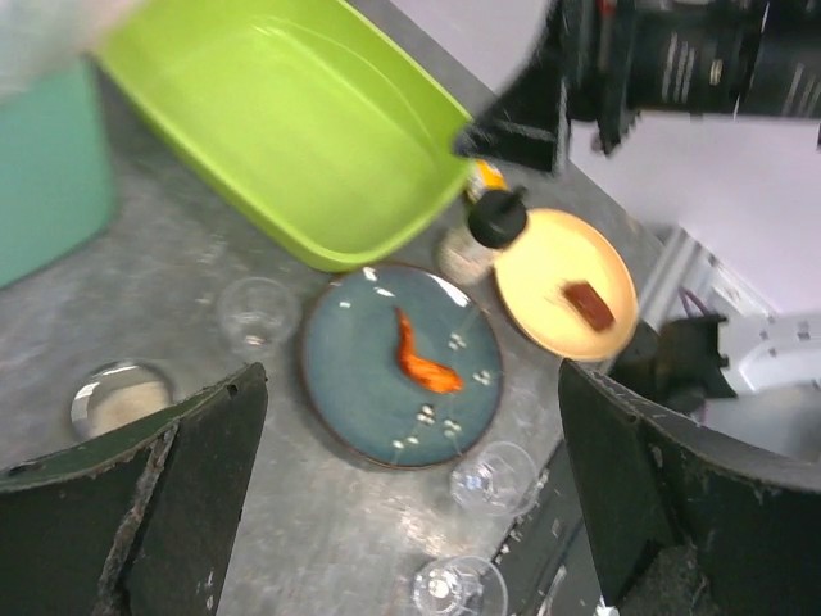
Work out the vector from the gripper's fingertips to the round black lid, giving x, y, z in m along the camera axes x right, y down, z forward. [0.080, -0.109, 0.348]
